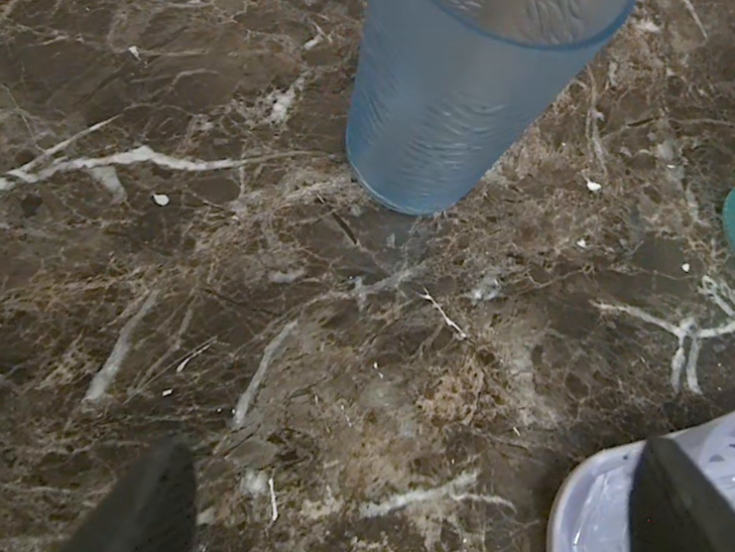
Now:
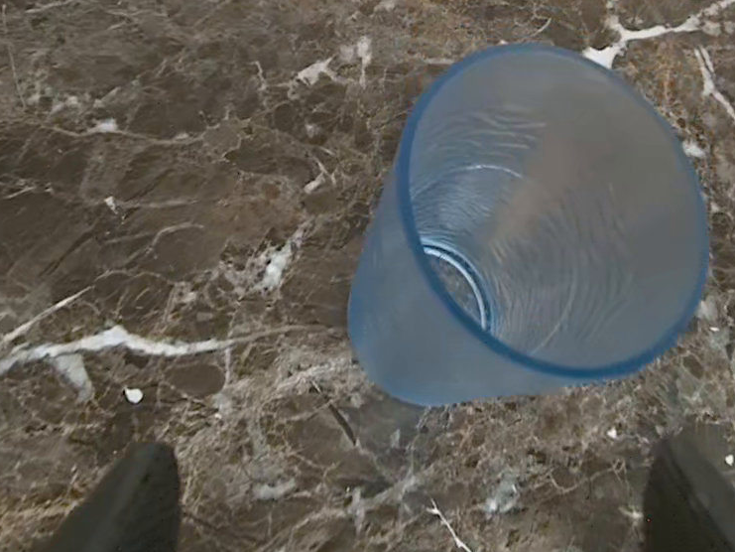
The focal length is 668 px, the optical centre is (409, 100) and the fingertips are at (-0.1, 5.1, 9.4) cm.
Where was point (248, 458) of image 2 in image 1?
[263, 250]
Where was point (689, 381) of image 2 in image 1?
[649, 206]
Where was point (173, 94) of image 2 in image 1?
out of view
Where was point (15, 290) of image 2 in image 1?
[53, 115]
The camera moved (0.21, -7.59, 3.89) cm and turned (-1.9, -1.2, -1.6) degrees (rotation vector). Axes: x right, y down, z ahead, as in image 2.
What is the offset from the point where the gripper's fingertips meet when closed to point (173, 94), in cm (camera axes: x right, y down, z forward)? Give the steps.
Match in image 1: out of view, so can't triangulate
Depth: about 30.7 cm
Right of the camera = (x - centre x) * depth / focal length = (173 - 409) * 30.7 / 668 = -10.8 cm
Down from the camera = (y - centre y) * depth / focal length = (94 - 100) * 30.7 / 668 = -0.3 cm
Offset = (right, down, depth) - fingertips = (-10.8, -0.3, 30.7) - (-0.1, 5.1, 9.4) = (-10.7, -5.4, 21.3) cm
Is that point where the fingertips would close? no
